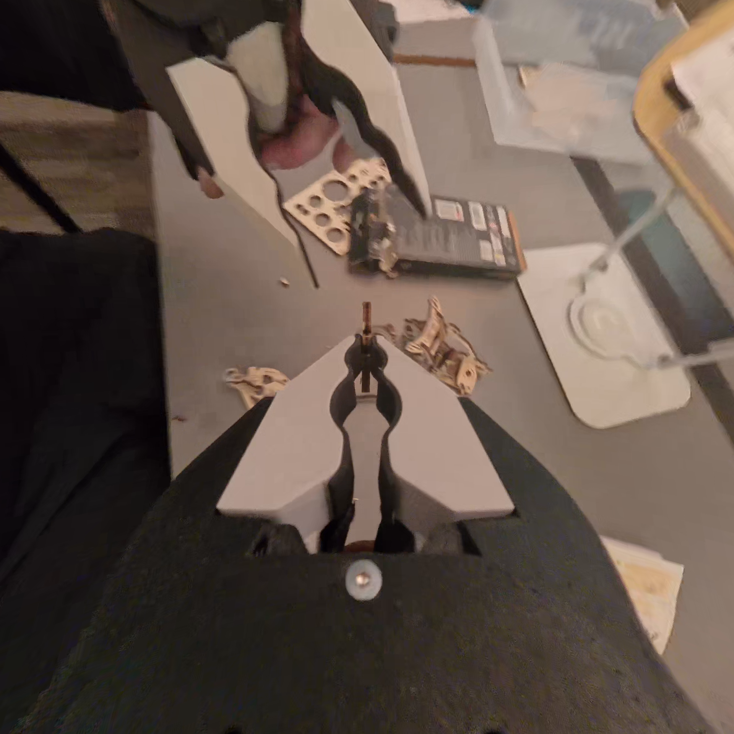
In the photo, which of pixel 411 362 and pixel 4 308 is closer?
pixel 411 362

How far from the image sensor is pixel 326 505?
7.0 centimetres

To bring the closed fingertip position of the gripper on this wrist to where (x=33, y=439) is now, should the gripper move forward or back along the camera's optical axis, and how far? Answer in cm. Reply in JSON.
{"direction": "forward", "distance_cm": 7.8}

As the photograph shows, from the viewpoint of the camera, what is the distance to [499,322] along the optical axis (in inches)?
13.89

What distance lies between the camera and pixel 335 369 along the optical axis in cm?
10.6

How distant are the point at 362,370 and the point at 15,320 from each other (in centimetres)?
30.8

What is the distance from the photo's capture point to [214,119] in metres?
0.13

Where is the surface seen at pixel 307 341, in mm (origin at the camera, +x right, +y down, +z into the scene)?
(-59, -26, 307)

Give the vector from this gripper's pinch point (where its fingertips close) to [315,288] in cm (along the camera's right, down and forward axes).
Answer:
(-5.5, -6.8, 17.5)

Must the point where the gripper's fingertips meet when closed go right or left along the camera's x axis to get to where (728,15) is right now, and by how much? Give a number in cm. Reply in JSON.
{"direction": "right", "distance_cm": 26.1}

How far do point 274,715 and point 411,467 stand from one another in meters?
0.04

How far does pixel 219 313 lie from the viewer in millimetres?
301

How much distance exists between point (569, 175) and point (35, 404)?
67.3cm

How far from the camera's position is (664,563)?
0.26 metres

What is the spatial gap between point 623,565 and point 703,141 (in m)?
0.33

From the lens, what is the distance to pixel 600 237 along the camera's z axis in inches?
16.73

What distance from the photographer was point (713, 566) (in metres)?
0.30

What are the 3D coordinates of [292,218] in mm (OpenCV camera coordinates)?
(-85, -169, 352)

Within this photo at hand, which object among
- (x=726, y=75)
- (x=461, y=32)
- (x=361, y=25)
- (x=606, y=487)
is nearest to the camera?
(x=361, y=25)

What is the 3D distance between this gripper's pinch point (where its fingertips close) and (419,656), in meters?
0.12

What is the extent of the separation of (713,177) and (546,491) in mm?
294

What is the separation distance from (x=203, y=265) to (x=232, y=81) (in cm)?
21.6

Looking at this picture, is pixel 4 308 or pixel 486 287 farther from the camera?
pixel 486 287

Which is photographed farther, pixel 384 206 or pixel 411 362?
pixel 384 206

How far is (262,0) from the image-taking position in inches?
5.05

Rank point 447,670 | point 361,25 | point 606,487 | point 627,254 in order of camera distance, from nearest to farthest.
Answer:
point 447,670 < point 361,25 < point 606,487 < point 627,254

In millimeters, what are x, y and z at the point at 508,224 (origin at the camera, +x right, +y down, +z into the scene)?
(171, -171, 371)
